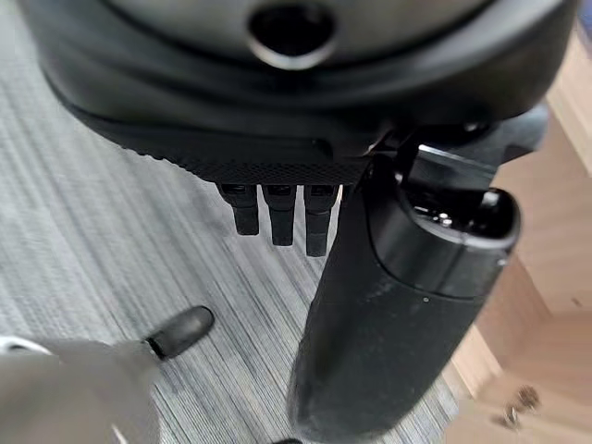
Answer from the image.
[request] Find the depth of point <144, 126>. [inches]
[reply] 2.2
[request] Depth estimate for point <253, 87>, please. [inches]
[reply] 1.8
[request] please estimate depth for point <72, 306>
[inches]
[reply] 18.4
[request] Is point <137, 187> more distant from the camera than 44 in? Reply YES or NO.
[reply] NO
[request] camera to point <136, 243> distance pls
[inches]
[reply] 19.9
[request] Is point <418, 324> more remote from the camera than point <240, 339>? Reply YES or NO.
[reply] NO
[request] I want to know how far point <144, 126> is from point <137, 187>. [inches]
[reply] 21.4
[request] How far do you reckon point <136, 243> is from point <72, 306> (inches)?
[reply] 5.5
